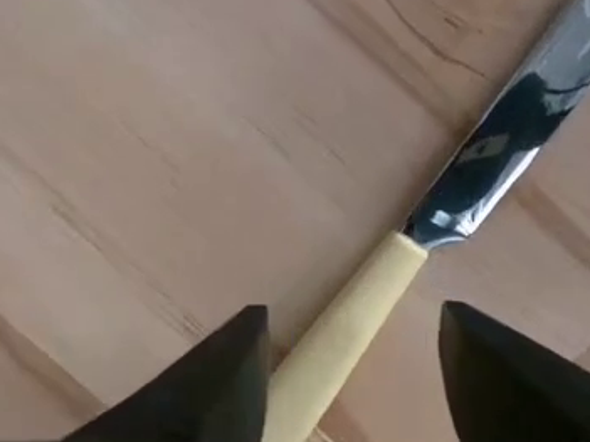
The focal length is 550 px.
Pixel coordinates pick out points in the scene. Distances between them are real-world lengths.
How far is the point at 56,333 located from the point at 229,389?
0.108 metres

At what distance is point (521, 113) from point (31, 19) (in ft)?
0.388

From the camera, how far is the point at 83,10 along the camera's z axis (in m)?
0.132

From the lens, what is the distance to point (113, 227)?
147 mm

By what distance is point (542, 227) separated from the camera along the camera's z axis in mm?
129

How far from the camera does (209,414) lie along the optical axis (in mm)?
64

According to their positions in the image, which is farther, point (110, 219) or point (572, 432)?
point (110, 219)

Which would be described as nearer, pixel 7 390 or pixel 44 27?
pixel 44 27

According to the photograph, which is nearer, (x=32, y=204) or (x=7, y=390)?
(x=32, y=204)

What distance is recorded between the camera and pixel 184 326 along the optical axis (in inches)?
6.03

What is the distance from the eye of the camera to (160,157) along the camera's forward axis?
14.0cm

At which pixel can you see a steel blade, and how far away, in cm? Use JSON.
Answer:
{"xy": [493, 163], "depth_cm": 12.4}

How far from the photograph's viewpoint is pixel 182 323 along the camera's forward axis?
153 millimetres

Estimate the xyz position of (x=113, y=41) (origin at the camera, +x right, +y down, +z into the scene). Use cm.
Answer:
(-4.4, -4.3, 13.3)

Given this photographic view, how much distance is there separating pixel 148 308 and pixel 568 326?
11.1 cm

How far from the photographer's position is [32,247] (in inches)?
6.03

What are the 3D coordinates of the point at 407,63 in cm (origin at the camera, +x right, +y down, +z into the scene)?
(2.5, -3.6, 12.4)

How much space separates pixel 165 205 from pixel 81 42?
4.5 cm
